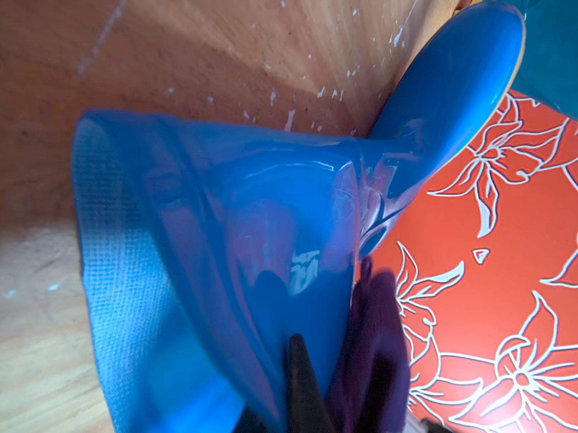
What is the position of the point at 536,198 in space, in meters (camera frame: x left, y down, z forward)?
(-0.468, -0.031, 0.471)

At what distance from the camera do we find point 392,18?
0.489 feet

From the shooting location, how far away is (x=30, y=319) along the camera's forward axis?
0.066 metres

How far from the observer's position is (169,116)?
7.2 centimetres

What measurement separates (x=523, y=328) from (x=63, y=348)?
69.1cm

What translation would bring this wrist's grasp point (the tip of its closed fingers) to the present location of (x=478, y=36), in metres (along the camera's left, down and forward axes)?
(-0.128, -0.160, 0.065)

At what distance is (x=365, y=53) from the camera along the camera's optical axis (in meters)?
0.140

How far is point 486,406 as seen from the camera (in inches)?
20.83

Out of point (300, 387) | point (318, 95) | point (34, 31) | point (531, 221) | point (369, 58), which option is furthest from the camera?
point (531, 221)

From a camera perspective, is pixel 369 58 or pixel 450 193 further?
pixel 450 193

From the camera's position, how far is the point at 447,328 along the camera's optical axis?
1.781 ft

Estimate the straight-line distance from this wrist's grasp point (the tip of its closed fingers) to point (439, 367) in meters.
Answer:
0.628

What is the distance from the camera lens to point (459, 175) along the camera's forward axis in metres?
0.515

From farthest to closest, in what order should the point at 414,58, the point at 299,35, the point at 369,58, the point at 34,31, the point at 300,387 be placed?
the point at 414,58 → the point at 369,58 → the point at 299,35 → the point at 300,387 → the point at 34,31

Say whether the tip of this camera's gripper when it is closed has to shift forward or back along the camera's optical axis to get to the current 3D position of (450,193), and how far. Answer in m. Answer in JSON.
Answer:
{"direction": "forward", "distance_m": 0.429}

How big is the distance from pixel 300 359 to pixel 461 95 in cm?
18.6

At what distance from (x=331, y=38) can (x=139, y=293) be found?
0.426 feet

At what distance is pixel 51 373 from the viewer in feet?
0.251

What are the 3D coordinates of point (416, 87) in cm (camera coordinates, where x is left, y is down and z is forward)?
(-9.6, -9.1, 18.3)

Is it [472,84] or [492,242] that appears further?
[492,242]

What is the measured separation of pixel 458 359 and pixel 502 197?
13.02 inches

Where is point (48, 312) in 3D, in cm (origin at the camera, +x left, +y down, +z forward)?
(7.0, 2.6, 6.9)

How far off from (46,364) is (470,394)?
725 millimetres

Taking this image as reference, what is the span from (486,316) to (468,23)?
54.6 cm

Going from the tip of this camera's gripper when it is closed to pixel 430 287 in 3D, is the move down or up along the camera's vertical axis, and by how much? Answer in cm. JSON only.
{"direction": "down", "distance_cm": 9.7}

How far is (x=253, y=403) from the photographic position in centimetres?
6.5

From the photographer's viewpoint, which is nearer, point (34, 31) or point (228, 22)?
point (34, 31)
